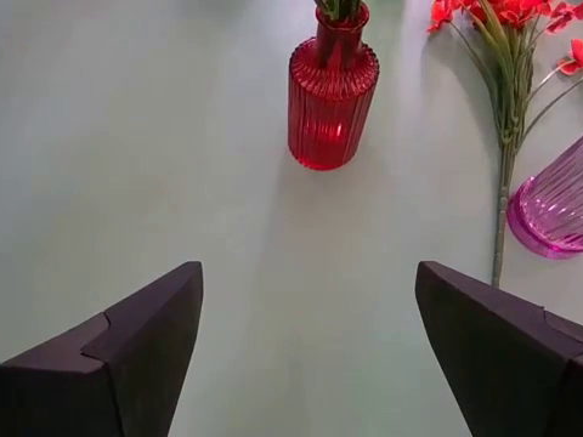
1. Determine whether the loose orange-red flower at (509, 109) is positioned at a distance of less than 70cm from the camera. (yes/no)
yes
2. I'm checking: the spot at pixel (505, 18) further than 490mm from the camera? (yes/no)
no
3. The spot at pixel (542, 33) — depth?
around 38.7cm
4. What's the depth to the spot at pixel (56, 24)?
around 38.6cm
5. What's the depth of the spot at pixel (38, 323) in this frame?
around 27.0cm
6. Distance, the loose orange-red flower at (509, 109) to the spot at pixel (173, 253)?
around 30.1cm
